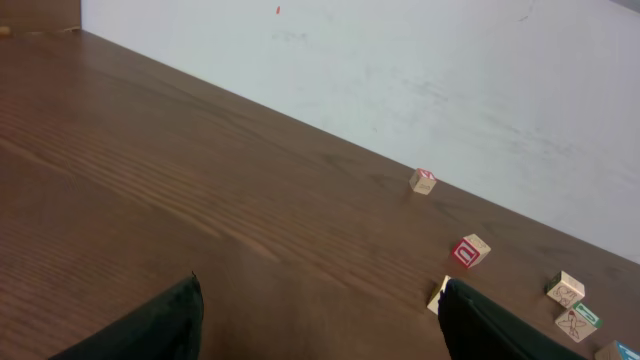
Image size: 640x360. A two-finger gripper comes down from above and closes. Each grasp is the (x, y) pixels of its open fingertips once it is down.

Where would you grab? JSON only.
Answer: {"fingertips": [[447, 238], [488, 271]]}

